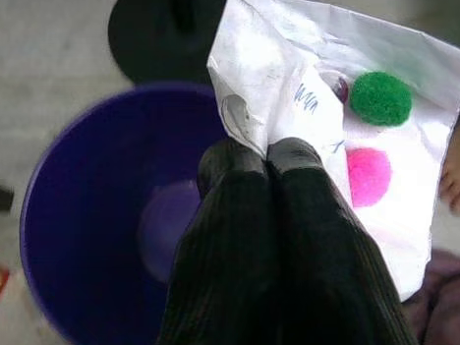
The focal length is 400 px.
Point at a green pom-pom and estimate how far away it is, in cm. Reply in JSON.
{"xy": [379, 96], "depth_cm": 13.9}
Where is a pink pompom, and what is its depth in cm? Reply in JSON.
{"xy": [369, 163], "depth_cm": 13.7}
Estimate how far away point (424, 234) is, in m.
0.143
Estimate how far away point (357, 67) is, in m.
0.141
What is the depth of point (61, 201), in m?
0.399
